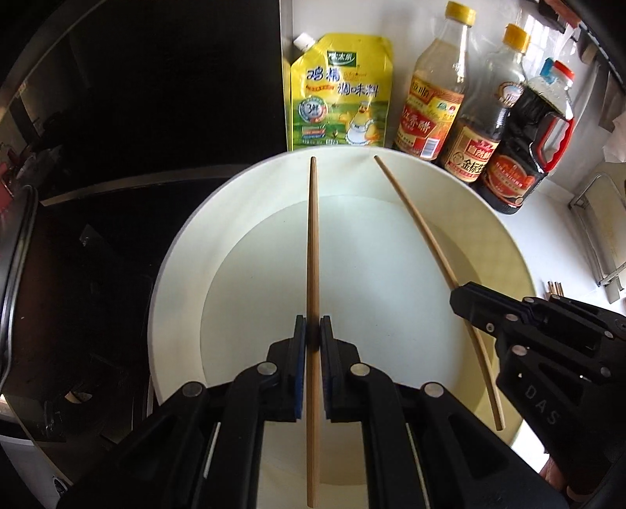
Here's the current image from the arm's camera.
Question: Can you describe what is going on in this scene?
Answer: A black gripper holds a wooden stick over a large pale basin on a kitchen counter, while a second stick lies across the basin near another black gripper. Behind the basin stand a yellow pouch and several condiment bottles. A dark, glossy surface fills the left side.

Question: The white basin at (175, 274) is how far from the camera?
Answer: 14.7 centimeters

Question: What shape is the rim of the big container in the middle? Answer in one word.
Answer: Round

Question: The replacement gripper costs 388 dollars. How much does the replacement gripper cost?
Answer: The replacement gripper costs 388 dollars.

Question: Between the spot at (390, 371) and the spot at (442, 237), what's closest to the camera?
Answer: the spot at (390, 371)

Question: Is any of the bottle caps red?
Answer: Yes, one of the bottles has a red cap.

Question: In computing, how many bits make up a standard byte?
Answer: A standard byte is made up of eight bits.

